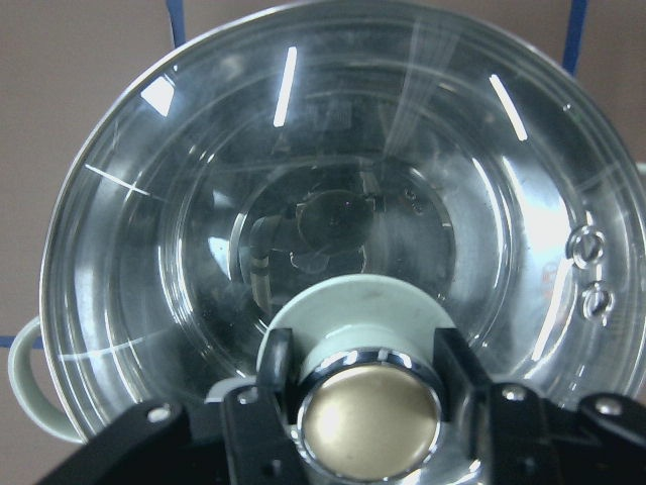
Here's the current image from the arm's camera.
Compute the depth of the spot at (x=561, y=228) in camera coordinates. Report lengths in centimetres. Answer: 20.2 centimetres
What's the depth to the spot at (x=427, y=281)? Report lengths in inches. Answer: 11.2 inches
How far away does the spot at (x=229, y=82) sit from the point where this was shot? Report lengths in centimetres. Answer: 18.4 centimetres
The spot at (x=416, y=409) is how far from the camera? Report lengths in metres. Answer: 0.125 metres
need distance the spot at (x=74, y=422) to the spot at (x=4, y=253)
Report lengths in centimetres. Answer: 17.8 centimetres
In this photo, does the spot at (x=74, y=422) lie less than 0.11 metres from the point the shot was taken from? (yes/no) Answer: no
